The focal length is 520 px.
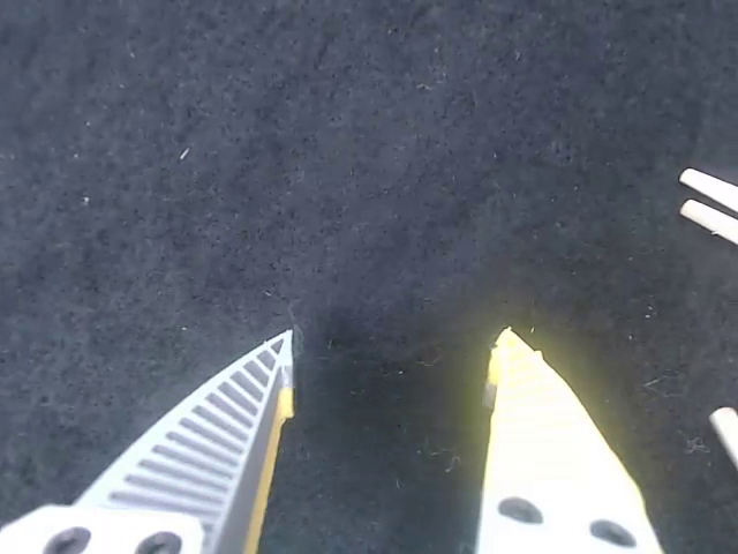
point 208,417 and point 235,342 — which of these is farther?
point 235,342

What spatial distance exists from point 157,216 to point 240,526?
8.0 cm

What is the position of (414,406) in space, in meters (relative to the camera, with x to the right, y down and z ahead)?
(0.015, 0.036, 0.137)

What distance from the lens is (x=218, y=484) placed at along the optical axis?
0.076 m

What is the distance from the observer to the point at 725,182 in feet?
0.443

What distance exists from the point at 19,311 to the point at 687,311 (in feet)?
0.557

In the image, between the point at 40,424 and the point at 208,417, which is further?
the point at 40,424

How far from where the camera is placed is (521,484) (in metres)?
0.082

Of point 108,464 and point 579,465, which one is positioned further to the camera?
point 108,464

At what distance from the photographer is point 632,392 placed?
0.457 ft

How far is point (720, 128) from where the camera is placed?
0.439ft

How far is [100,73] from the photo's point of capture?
124mm

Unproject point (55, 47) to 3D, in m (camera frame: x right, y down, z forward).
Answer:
(-0.070, -0.052, 0.123)

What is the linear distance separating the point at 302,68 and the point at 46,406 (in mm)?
105

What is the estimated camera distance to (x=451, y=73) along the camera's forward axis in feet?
0.422

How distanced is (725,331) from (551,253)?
0.052m

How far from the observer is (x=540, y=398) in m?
0.104

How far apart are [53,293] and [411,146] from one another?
0.095m

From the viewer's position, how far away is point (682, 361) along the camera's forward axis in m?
0.139

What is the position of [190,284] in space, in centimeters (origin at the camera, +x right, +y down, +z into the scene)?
(-4.1, 0.4, 13.1)

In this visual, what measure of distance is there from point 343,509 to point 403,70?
113 millimetres
